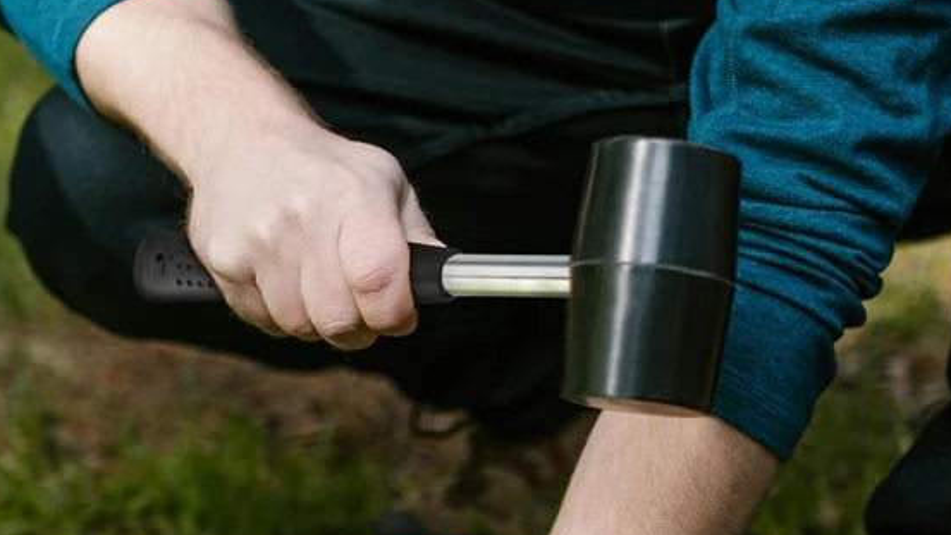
Estimate the black rubber grip @ (195, 281)'s real width, not how big it looks in the image. Measure in cm.
Answer: 2.8
How big is the black rubber grip @ (195, 281) along its longest side in cm?
Answer: 12.3
